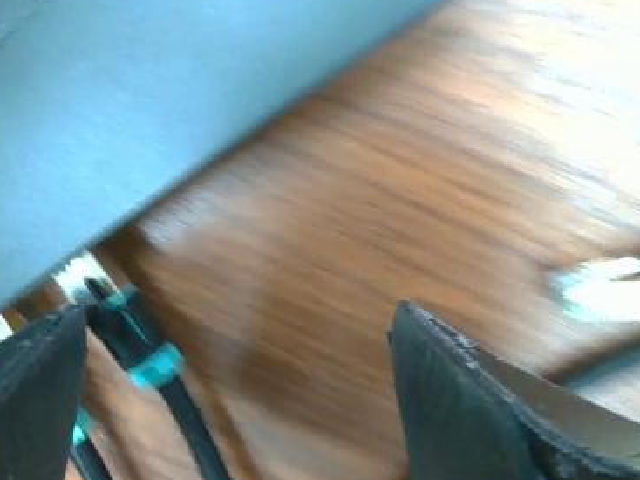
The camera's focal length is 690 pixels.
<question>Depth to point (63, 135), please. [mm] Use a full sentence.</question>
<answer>Measured from the camera, point (63, 135) is 134 mm away.</answer>
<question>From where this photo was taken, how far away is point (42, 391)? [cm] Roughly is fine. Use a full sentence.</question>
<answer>In camera coordinates, point (42, 391) has a depth of 11 cm.</answer>
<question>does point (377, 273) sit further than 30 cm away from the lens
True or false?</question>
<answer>False</answer>
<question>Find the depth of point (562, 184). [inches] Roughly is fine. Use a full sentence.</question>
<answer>From the viewpoint of this photo, point (562, 184) is 6 in away.</answer>
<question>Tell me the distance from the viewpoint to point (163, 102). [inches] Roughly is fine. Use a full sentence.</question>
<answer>Along the camera's viewing axis, point (163, 102) is 5 in out.</answer>
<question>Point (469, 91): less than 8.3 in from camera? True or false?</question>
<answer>True</answer>
